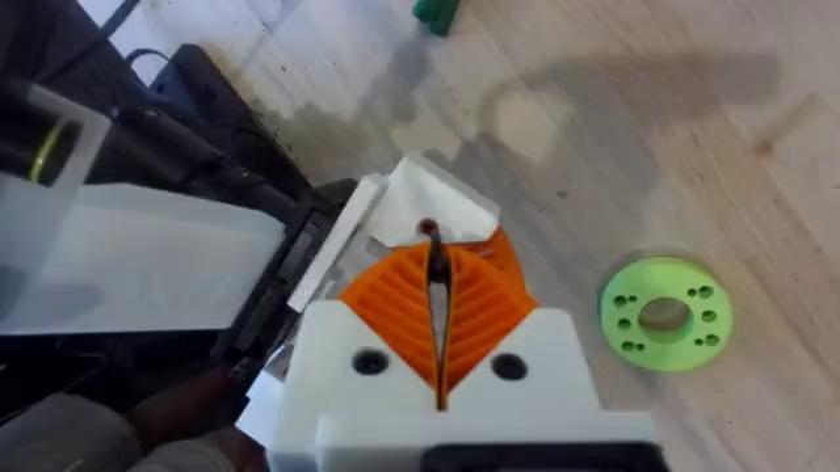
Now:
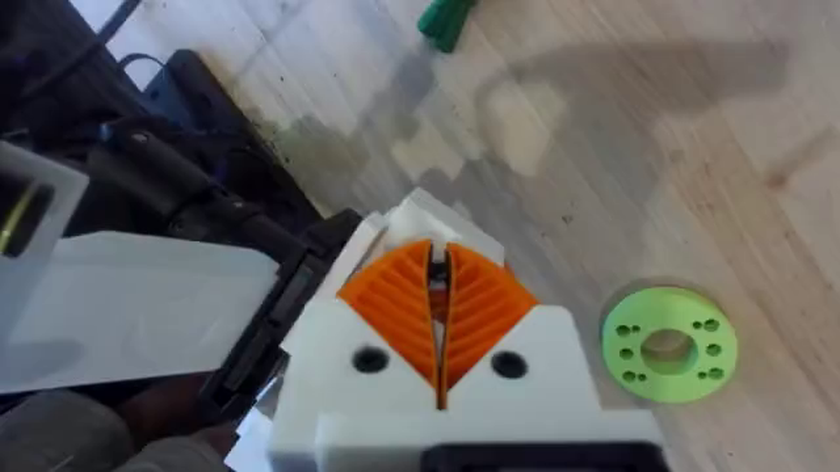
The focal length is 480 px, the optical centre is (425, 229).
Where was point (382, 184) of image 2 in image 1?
[381, 164]
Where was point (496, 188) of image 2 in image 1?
[493, 167]
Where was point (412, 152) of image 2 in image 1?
[411, 136]
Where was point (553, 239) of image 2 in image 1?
[549, 215]
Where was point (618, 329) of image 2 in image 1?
[616, 300]
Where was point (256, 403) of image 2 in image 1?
[265, 365]
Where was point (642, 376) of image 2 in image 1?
[640, 346]
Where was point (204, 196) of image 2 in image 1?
[212, 165]
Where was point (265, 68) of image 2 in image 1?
[267, 59]
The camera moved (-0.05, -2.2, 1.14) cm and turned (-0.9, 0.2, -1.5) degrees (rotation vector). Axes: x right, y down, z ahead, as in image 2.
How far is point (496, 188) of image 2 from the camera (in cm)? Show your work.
Same point in image 1: (493, 167)
Lens distortion: small
Without the rotation = (493, 167) rotated by (0.9, -0.2, 1.5) degrees = (493, 161)
Parallax in y = 161 − 188 = -27 px
Pixels from centre = 161 − 229 = -68 px
Depth = (focal length × move down − pixels from centre × move ahead) / parallax = (480 × (-2.2) − (-68) × 1.14) / (-27) = (-1056 − (-77.52)) / (-27) = -978.48 / (-27) = 36.2 cm
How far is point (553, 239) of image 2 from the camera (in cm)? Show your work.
Same point in image 1: (549, 215)
Lens distortion: small
Without the rotation = (549, 215) rotated by (0.9, -0.2, 1.5) degrees = (548, 211)
Parallax in y = 211 − 239 = -28 px
Pixels from centre = 211 − 229 = -18 px
Depth = (focal length × move down − pixels from centre × move ahead) / parallax = (480 × (-2.2) − (-18) × 1.14) / (-28) = (-1056 − (-20.52)) / (-28) = -1035.48 / (-28) = 37.0 cm
